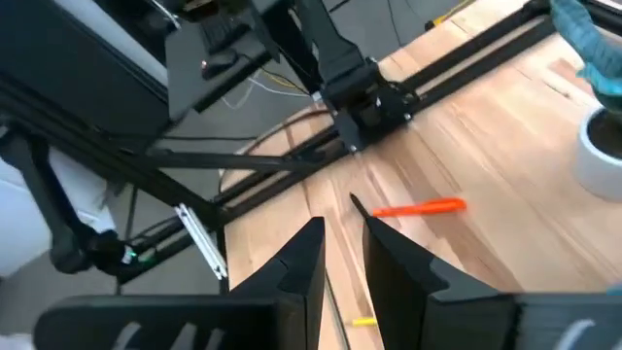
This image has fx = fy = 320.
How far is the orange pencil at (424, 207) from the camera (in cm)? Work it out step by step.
Real size ≈ 13.5 cm
Endpoints: (372, 214), (465, 202)
Apparent size = √((465 − 372)² + (214 − 202)²) = 94 px
Distance from the camera = focal length × real size / apparent size = 320 × 13.5 / 94 = 46.0 cm
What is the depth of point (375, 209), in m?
0.505
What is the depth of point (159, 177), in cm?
52.4
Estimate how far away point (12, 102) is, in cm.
37.7
